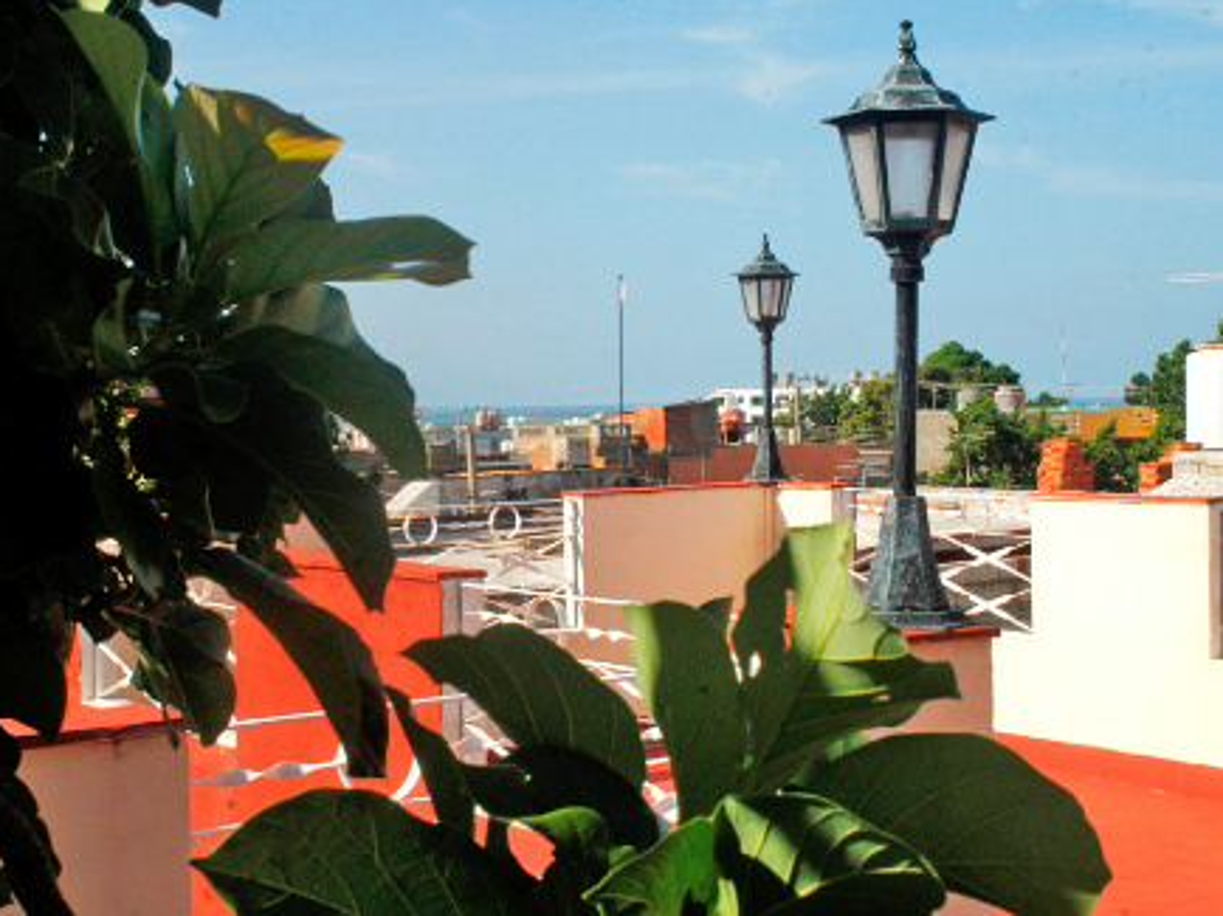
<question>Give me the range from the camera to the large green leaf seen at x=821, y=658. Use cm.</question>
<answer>185</answer>
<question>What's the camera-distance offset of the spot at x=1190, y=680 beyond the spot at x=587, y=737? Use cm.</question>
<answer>354</answer>
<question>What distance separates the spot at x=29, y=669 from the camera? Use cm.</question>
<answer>203</answer>
